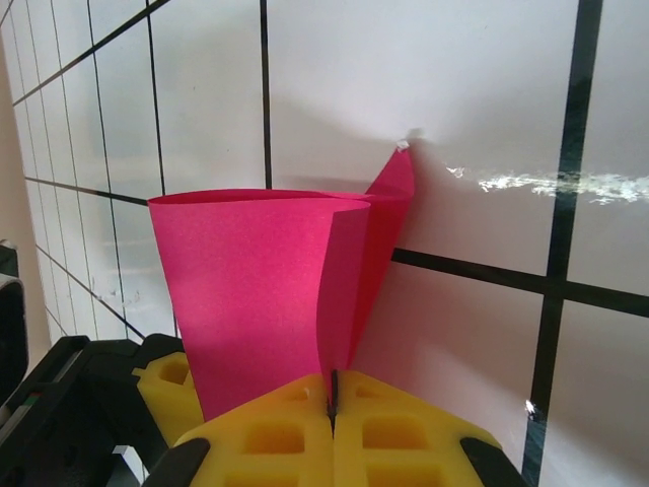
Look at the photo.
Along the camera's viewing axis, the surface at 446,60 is 9.2cm out.
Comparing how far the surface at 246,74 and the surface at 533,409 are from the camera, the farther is the surface at 246,74.
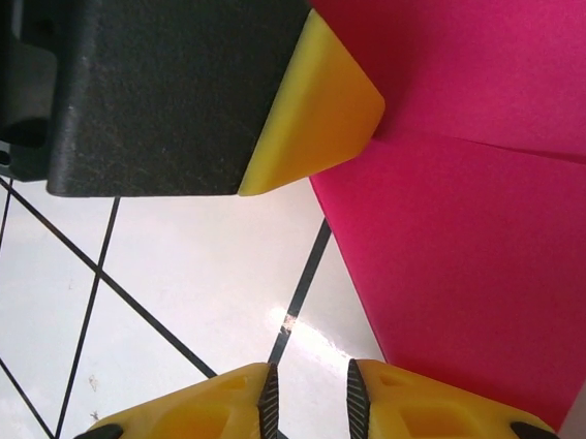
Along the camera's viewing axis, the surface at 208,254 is 14.7cm out.
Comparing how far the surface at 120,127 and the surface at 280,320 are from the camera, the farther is the surface at 280,320.
